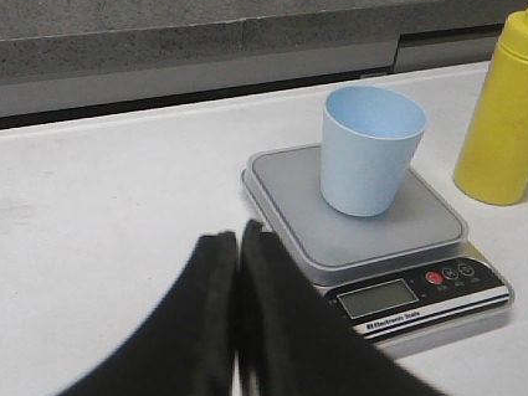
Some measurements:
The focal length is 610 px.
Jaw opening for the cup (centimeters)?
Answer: 6.7cm
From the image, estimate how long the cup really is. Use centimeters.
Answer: 10.1cm
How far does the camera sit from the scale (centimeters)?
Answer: 44.9cm
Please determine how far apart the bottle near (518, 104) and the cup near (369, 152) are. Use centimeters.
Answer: 15.5cm
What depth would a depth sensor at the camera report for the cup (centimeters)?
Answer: 42.7cm
